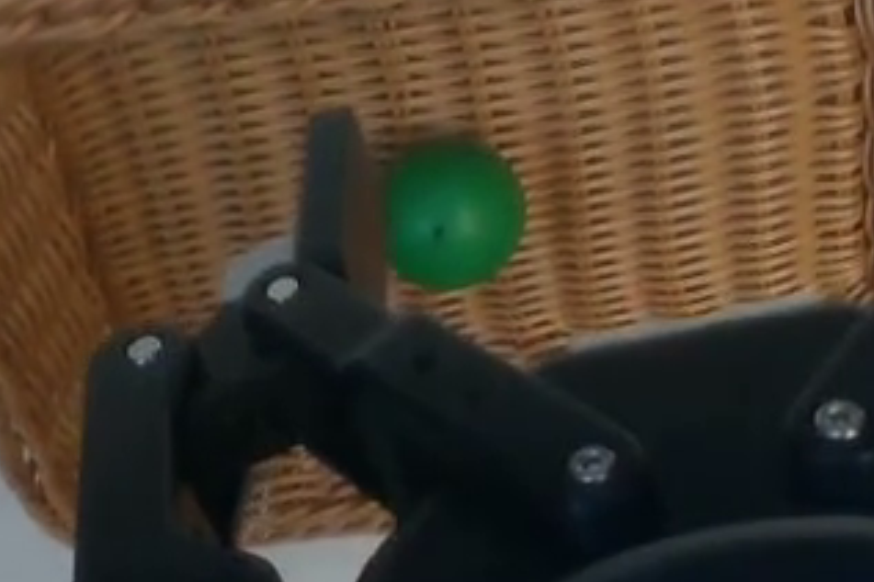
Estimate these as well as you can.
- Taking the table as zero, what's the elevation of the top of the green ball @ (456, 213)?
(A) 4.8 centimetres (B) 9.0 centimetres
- A
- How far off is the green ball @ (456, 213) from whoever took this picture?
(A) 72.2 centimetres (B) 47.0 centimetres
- B
